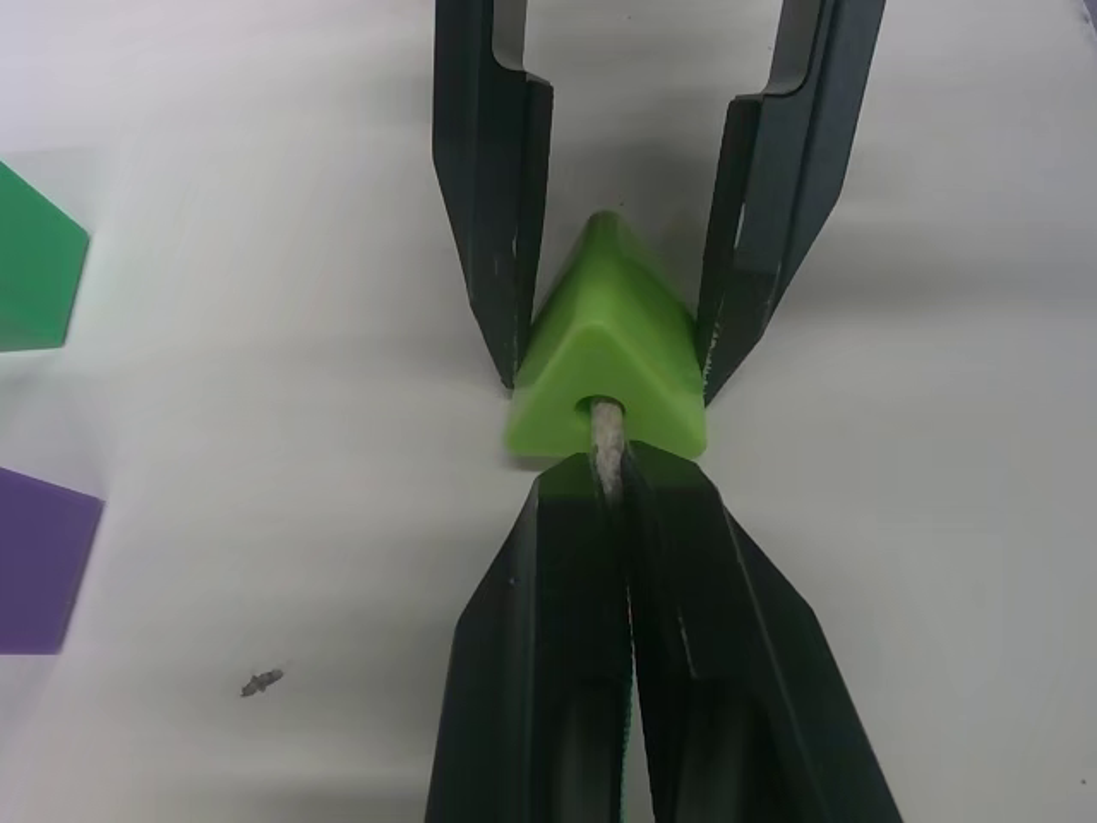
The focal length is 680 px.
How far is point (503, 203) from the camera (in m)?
0.10
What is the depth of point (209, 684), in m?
0.11
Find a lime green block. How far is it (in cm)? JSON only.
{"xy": [611, 333], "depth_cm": 9.6}
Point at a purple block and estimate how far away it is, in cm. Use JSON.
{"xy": [47, 522], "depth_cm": 11.5}
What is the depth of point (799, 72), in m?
0.09
